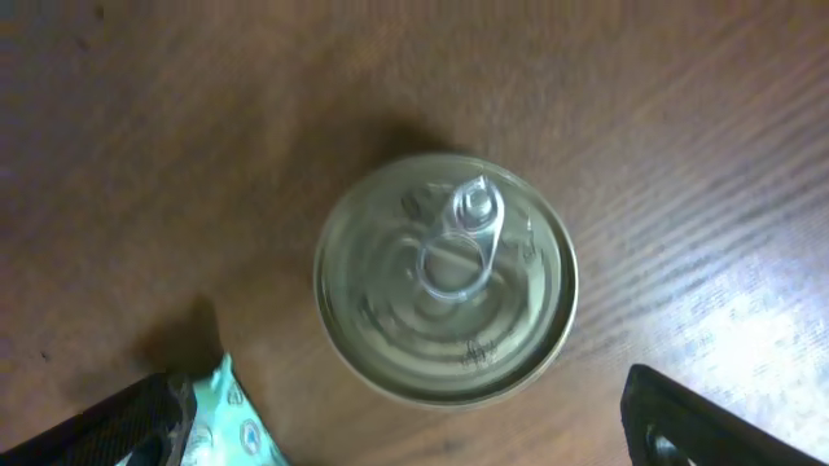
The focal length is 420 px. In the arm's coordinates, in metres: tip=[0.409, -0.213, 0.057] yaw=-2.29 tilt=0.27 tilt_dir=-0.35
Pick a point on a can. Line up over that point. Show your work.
Can: pixel (447, 273)
Going straight down, the gripper lands at: (421, 327)
Offset right in the picture ≈ 0.008 m
Offset up in the picture ≈ 0.017 m
Picture right, in the arm's axes = (cos(yaw), sin(yaw)) = (cos(-2.29), sin(-2.29)) = (-0.659, -0.752)
Picture up, in the arm's axes = (-sin(yaw), cos(yaw)) = (0.752, -0.659)
Move = offset right × picture right + offset up × picture up = 0.008 × (-0.659, -0.752) + 0.017 × (0.752, -0.659) = (0.008, -0.017) m
Goal = tip + move = (0.409, -0.213) + (0.008, -0.017) = (0.417, -0.230) m
Length of the move = √(0.008² + (-0.017)²) = 0.019 m
Lined up to begin with (within 0.02 m)? 0.019 < 0.02, so yes
